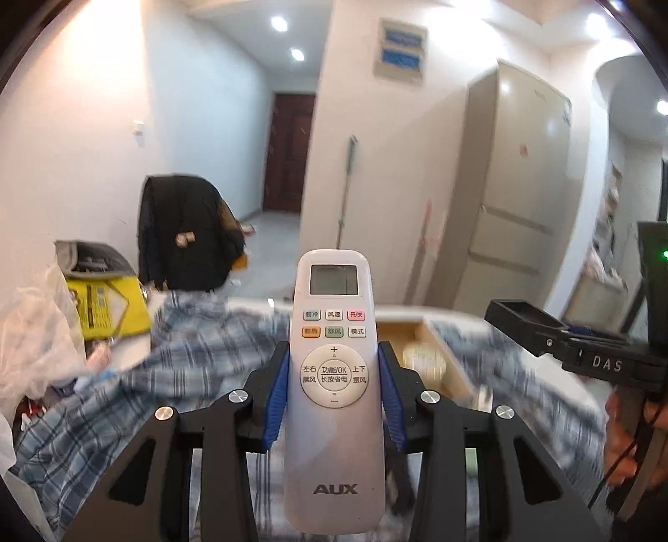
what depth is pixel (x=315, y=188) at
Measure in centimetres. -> 154.4 centimetres
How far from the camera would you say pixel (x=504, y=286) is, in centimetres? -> 118.1 centimetres
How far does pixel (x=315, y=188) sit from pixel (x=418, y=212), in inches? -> 26.7 inches
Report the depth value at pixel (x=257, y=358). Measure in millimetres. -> 358 millimetres
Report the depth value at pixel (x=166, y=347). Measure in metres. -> 0.314 metres
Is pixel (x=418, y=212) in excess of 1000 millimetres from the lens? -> yep
